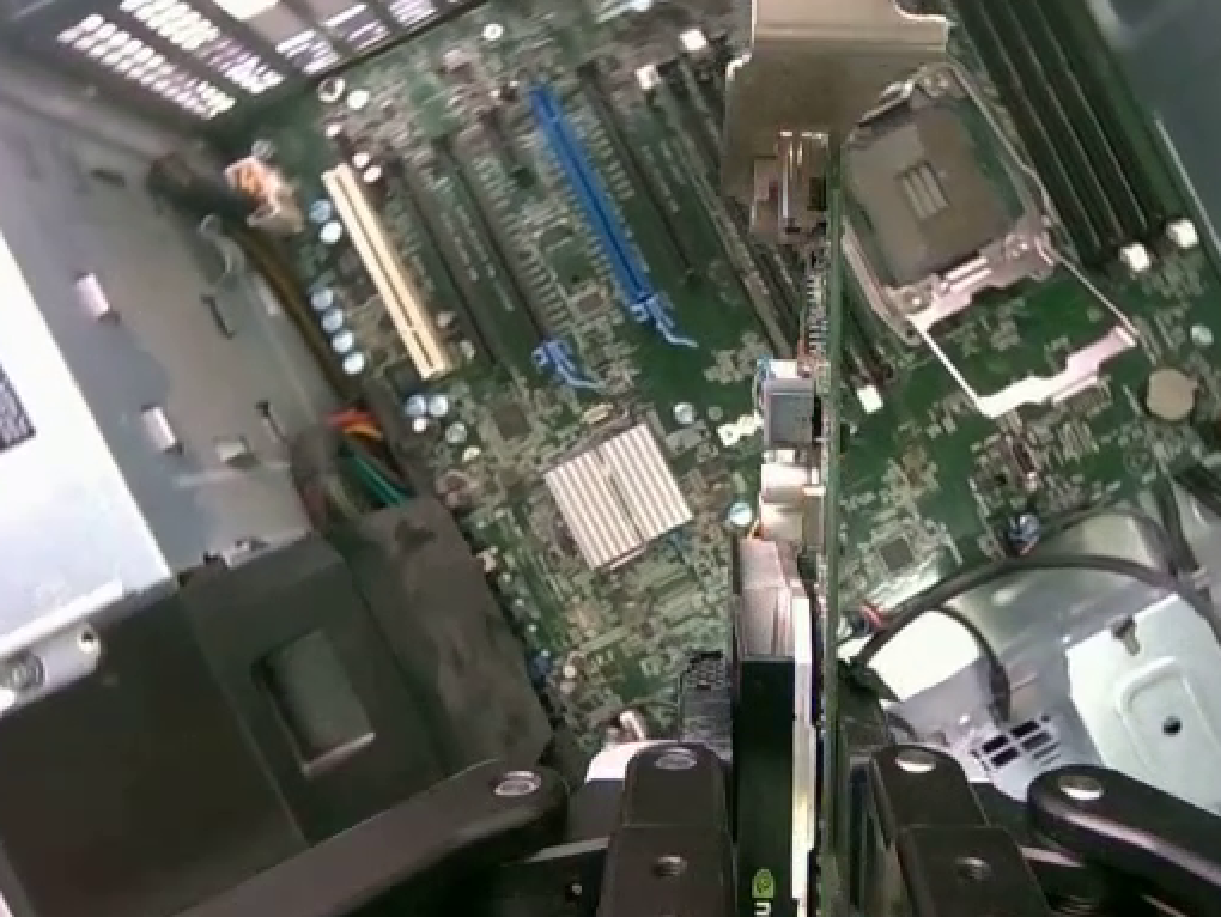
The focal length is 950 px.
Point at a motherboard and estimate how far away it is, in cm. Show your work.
Location: (525, 254)
Edge pixels: (403, 421), (1114, 73)
Size in pixels = √((1114 - 403)² + (421 - 73)²) = 792 px
Real size ≈ 30.7 cm
Distance from the camera = focal length · real size / size in pixels = 950 · 30.7 / 792 = 36.8 cm
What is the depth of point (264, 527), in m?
0.269
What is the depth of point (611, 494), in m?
0.358
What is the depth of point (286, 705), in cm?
22.8
